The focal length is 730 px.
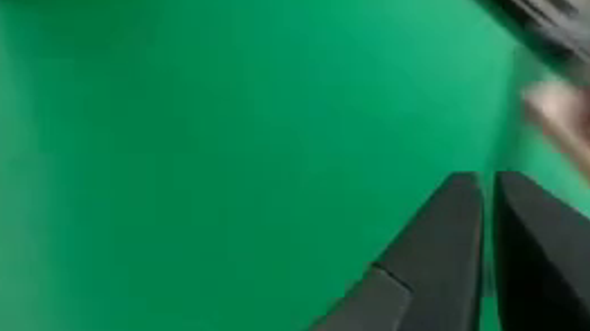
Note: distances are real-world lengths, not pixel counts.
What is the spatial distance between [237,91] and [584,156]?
12.39 inches

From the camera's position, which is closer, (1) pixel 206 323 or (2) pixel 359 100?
(1) pixel 206 323

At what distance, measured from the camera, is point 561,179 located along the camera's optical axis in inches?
19.53

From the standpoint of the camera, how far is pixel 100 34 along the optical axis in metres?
0.609

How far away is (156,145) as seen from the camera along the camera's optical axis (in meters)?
0.515

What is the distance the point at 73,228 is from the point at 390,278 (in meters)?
0.415

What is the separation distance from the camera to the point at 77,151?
0.512 m

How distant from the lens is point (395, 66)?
0.581m

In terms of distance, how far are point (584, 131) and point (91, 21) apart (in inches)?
17.62

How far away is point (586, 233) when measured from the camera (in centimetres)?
8.0

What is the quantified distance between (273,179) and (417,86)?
146 mm

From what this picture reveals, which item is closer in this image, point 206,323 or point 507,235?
point 507,235

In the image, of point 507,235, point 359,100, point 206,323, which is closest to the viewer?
point 507,235

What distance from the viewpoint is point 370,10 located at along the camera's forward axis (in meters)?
0.639

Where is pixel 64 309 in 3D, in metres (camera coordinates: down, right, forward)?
(0.074, -0.118, 0.425)

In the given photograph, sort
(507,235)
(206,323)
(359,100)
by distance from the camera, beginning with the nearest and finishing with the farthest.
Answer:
(507,235), (206,323), (359,100)

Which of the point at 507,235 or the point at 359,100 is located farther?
the point at 359,100

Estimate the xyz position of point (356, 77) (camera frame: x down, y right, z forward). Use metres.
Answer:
(-0.069, 0.050, 0.568)

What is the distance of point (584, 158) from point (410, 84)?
28.1 cm

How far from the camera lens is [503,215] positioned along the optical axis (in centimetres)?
9.1

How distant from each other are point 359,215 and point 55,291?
175mm

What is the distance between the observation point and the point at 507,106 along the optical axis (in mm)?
544

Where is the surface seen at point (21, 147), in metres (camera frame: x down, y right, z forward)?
(-0.014, -0.172, 0.514)
